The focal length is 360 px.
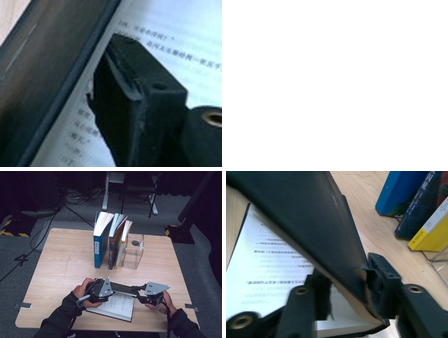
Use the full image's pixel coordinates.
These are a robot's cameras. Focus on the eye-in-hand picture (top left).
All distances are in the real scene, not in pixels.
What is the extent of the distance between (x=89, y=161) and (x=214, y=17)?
0.366ft

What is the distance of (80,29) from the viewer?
93 millimetres

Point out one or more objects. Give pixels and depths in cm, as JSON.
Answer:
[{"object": "printed pages", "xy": [181, 39], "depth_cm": 22.7}, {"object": "raised black cover", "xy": [65, 39], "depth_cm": 9.9}]

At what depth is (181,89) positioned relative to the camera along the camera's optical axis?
8.3cm

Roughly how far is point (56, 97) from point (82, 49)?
0.013 meters

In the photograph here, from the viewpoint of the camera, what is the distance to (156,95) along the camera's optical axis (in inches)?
3.15

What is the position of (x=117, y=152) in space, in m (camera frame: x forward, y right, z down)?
(0.094, 0.001, 0.017)

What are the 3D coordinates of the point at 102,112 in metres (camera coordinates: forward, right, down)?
(0.102, -0.003, 0.008)

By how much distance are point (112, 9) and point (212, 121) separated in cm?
3.3

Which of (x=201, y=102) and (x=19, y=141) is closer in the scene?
(x=19, y=141)

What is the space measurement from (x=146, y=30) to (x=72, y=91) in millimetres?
157

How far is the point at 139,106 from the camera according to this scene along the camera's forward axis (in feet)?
0.271

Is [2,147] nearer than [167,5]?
Yes

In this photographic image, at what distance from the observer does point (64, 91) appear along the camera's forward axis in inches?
3.16

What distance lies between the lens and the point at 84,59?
0.084m

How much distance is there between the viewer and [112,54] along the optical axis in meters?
0.098

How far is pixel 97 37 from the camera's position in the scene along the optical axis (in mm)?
86
